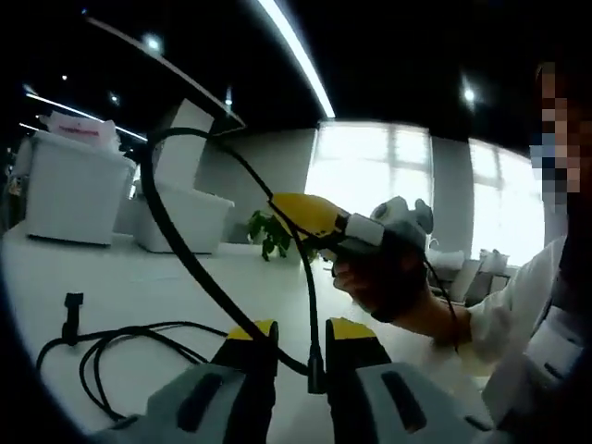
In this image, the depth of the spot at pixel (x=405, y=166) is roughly 2231 millimetres.
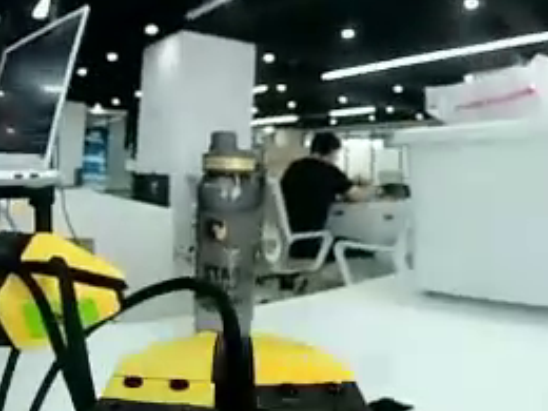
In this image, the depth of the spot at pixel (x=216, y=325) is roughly 491 millimetres.
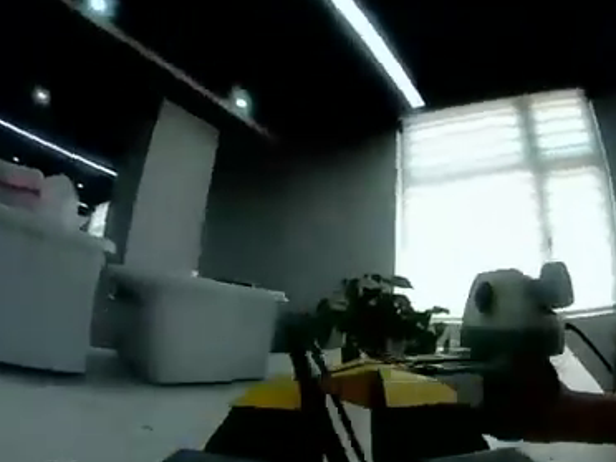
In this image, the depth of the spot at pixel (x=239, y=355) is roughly 801 millimetres.
